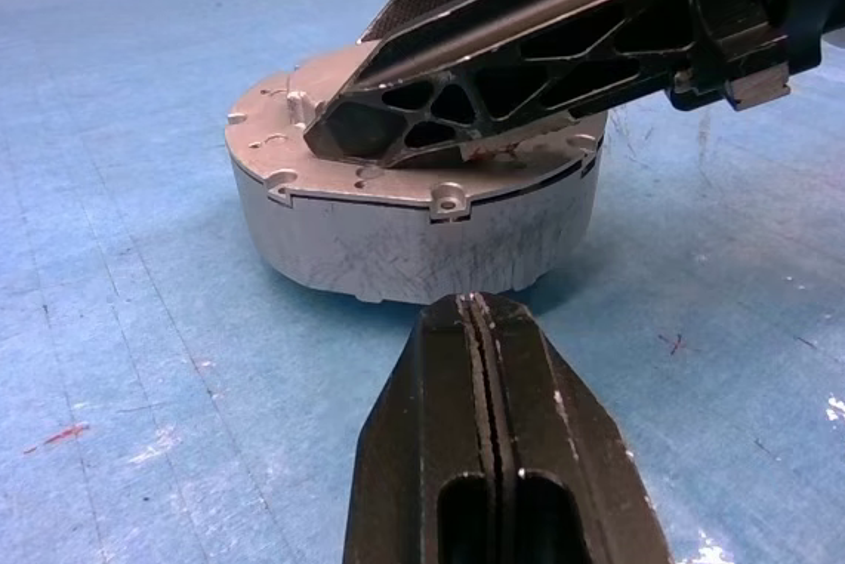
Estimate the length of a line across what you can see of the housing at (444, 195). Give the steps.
True span ≈ 9.2 cm
Opposite edges: (226, 127), (580, 239)
Apparent span = √((580 - 226)² + (239 - 127)²) = 371 px
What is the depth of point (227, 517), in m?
0.106
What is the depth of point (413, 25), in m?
0.111
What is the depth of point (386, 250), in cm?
12.9
